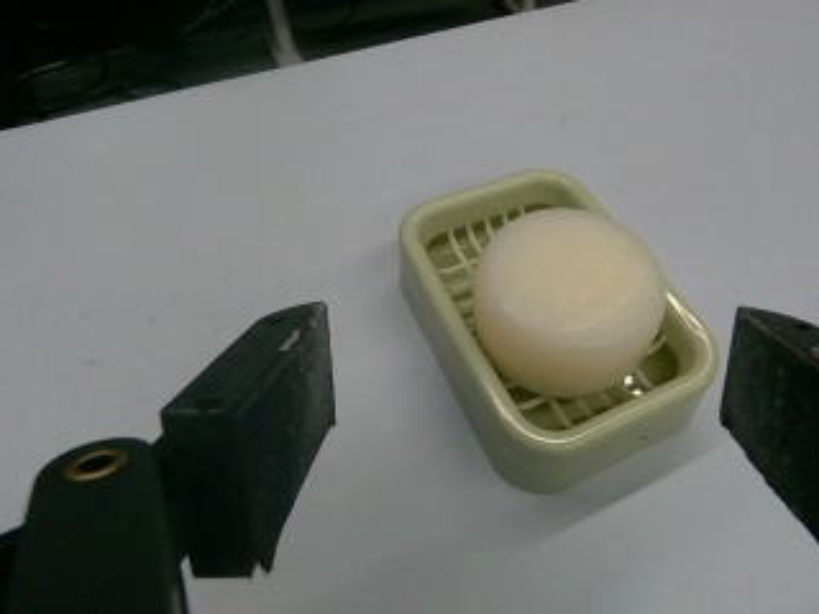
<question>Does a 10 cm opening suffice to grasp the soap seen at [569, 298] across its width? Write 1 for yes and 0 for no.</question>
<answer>1</answer>
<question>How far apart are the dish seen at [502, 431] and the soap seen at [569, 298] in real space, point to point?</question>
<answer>Approx. 4.8 cm.</answer>
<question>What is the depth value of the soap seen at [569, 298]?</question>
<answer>Approx. 18.0 cm.</answer>
